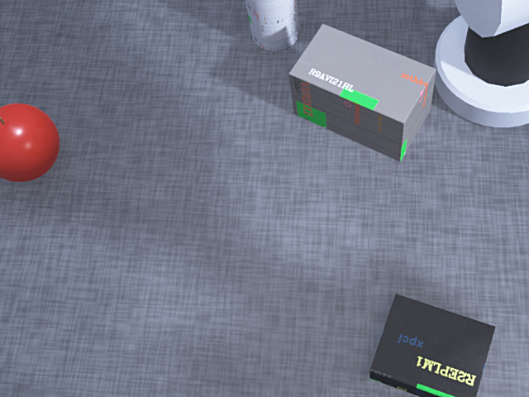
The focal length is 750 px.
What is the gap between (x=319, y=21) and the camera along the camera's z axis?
83.6cm

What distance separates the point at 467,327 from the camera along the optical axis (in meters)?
0.638

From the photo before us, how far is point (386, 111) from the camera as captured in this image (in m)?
0.689

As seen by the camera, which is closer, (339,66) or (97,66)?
(339,66)

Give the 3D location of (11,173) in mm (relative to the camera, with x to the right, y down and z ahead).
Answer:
(-249, -25, 740)

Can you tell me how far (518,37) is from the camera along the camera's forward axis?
26.14 inches

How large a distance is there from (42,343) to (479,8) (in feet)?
1.623

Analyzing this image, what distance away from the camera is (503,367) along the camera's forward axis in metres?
0.648

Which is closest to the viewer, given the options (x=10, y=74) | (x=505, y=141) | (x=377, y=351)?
(x=377, y=351)

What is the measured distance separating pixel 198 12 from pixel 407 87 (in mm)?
286

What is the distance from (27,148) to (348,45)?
327mm

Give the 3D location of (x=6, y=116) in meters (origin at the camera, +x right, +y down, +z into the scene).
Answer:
(-0.253, -0.081, 0.736)

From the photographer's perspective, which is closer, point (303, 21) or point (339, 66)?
point (339, 66)

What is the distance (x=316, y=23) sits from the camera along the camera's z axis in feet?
2.739

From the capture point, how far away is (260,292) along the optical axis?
703mm

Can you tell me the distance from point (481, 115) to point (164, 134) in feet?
1.061

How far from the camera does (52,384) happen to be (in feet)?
2.253
